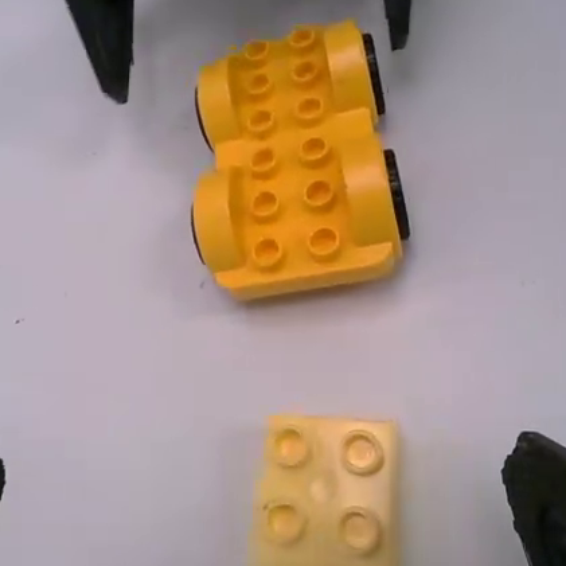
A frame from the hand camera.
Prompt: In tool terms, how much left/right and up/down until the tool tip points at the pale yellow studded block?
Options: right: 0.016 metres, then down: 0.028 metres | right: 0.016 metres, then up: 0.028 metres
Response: right: 0.016 metres, then down: 0.028 metres

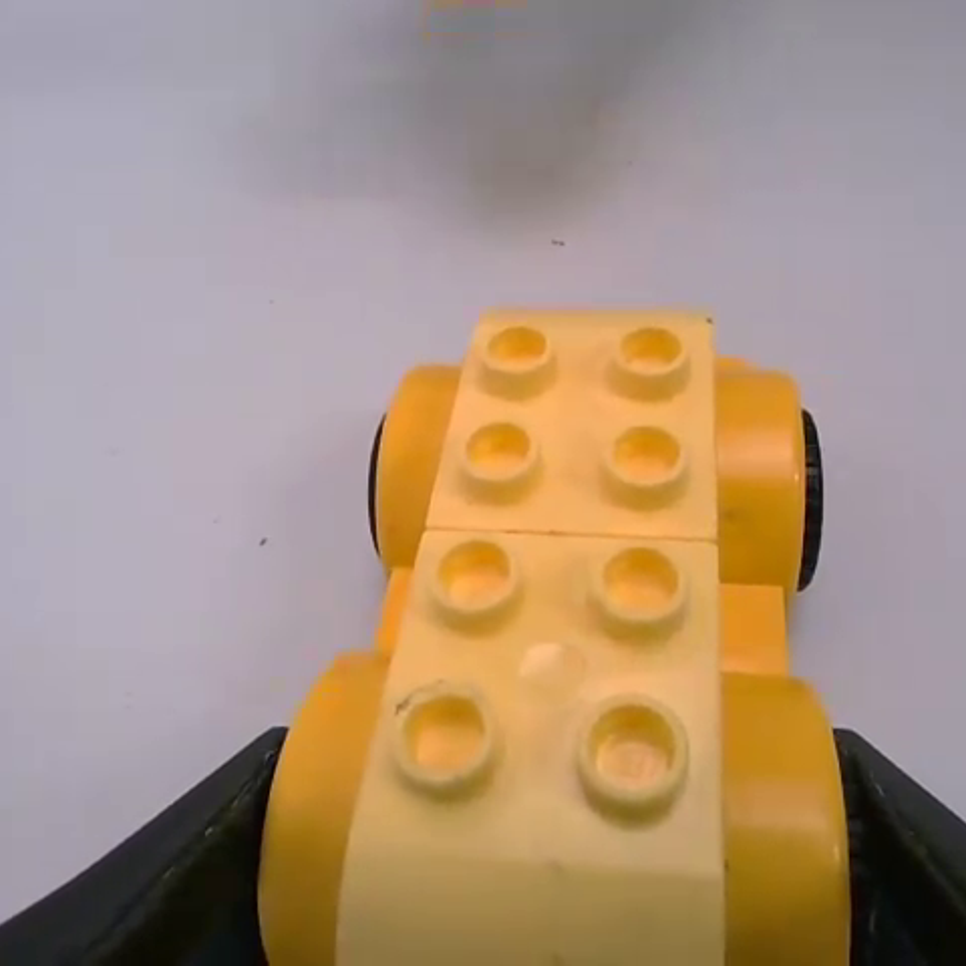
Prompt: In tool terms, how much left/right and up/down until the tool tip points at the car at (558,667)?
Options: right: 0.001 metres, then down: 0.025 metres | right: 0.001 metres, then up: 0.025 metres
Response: right: 0.001 metres, then up: 0.025 metres

